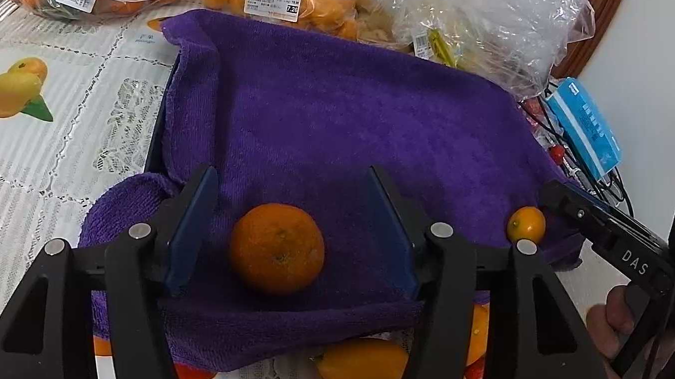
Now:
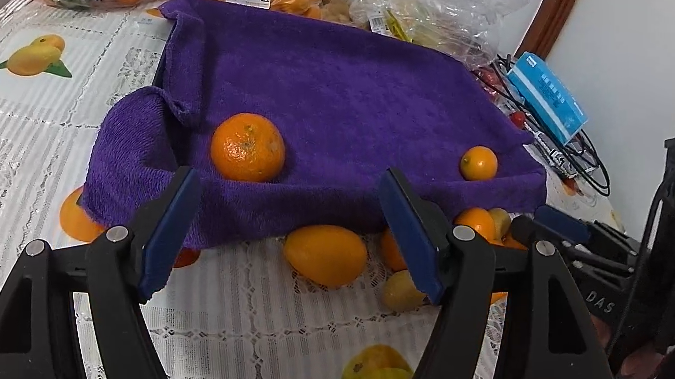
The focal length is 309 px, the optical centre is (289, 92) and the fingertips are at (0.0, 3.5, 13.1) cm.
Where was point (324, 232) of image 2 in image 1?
[364, 350]
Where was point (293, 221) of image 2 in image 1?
[330, 339]
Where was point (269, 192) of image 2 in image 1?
[302, 322]
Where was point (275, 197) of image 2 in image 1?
[308, 326]
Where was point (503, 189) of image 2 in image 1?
[549, 260]
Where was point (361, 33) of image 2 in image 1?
[405, 59]
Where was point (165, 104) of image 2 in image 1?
[163, 194]
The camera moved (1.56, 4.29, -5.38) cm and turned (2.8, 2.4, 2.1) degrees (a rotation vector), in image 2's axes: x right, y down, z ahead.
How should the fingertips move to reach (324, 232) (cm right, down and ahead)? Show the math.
Same point in image 1: (364, 350)
Lens distortion: too large to triangulate
Estimated depth ≈ 14.1 cm
Right of the camera ≈ 1.7 cm
Down from the camera ≈ 6.9 cm
Offset = (right, down, depth) − fingertips = (1.7, 6.9, 14.1) − (0.0, 3.5, 13.1) = (1.7, 3.4, 1.0) cm
If I closed now, would that point be between the fingertips? no
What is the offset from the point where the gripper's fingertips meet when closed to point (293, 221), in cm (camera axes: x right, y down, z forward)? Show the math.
Same point in image 1: (330, 339)
Lens distortion: too large to triangulate
Estimated depth ≈ 14.8 cm
Right of the camera ≈ 0.2 cm
Down from the camera ≈ 6.6 cm
Offset = (right, down, depth) − fingertips = (0.2, 6.6, 14.8) − (0.0, 3.5, 13.1) = (0.2, 3.1, 1.7) cm
If I closed now, would that point be between the fingertips? no
